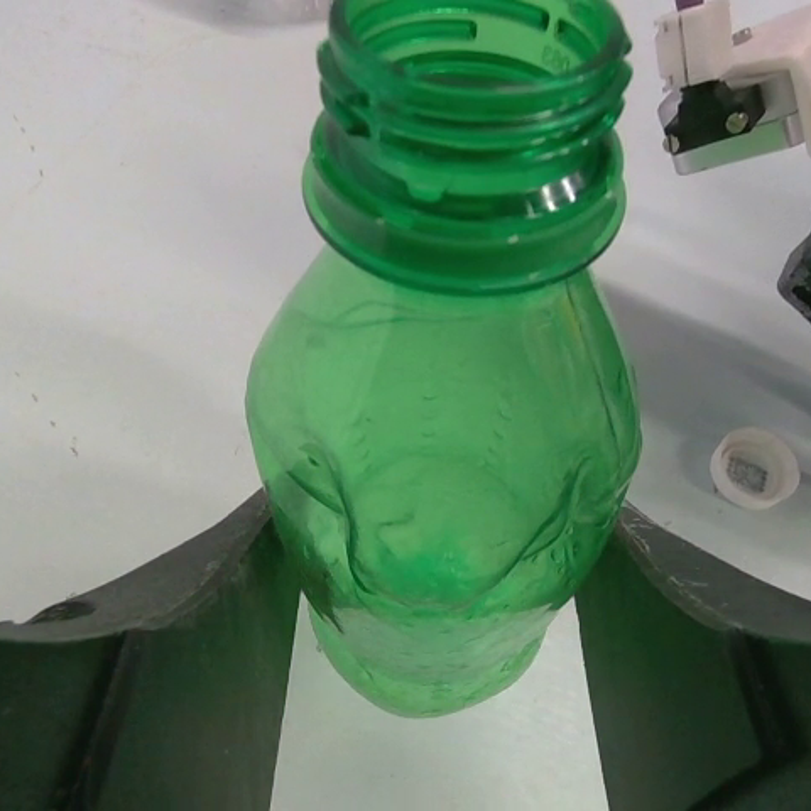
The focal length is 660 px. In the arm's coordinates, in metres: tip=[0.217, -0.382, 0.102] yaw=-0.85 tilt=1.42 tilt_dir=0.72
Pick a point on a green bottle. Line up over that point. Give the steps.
Green bottle: pixel (441, 406)
Spot straight below the gripper: (441, 488)
Gap right in the picture ≈ -0.001 m
Gap up in the picture ≈ -0.021 m, after correcting for the viewing angle (in raw pixels, the point is above the landing spot)
Picture right, in the arm's axes = (cos(yaw), sin(yaw)) = (cos(-0.85), sin(-0.85)) = (0.660, -0.751)
Picture up, in the arm's axes = (-sin(yaw), cos(yaw)) = (0.751, 0.660)
Move = gap right * picture right + gap up * picture up = -0.001 * (0.660, -0.751) + (-0.021) * (0.751, 0.660) = (-0.016, -0.013) m
New position = tip + move = (0.217, -0.382) + (-0.016, -0.013) = (0.201, -0.395) m
Length of the move = sqrt((-0.016)^2 + (-0.013)^2) = 0.021 m
Lined up to begin with (within 0.02 m)? 0.021 >= 0.02, so no
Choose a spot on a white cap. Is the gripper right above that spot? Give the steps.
White cap: pixel (754, 465)
Spot straight below the gripper: (441, 488)
Gap right in the picture ≈ 0.123 m
Gap up in the picture ≈ 0.050 m
Picture right, in the arm's axes = (cos(yaw), sin(yaw)) = (cos(-0.85), sin(-0.85)) = (0.660, -0.751)
Picture up, in the arm's axes = (-sin(yaw), cos(yaw)) = (0.751, 0.660)
Move = gap right * picture right + gap up * picture up = 0.123 * (0.660, -0.751) + 0.050 * (0.751, 0.660) = (0.119, -0.059) m
New position = tip + move = (0.217, -0.382) + (0.119, -0.059) = (0.336, -0.441) m
Length of the move = sqrt(0.119^2 + (-0.059)^2) = 0.133 m
Lined up (within 0.02 m)? 0.133 >= 0.02, so no
